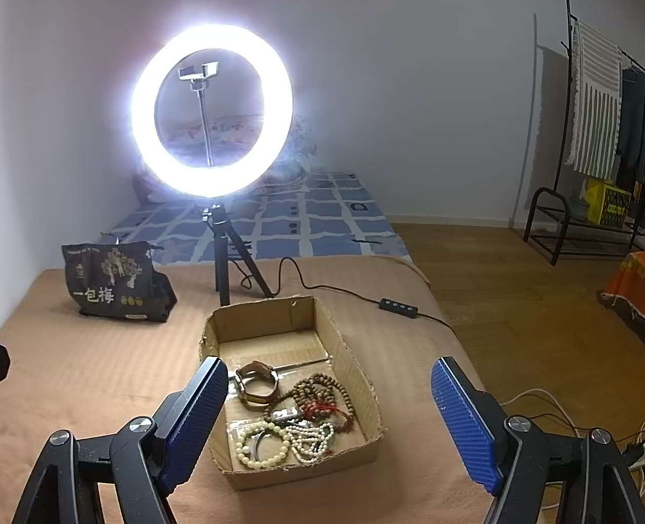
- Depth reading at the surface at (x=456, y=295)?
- 118.3 centimetres
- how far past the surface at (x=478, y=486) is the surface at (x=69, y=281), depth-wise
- 22.6 centimetres
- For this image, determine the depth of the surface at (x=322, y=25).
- 129.1 centimetres
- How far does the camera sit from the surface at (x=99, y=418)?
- 30.3 centimetres
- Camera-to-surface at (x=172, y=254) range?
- 75.2 centimetres
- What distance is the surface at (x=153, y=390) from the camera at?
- 36.3 centimetres
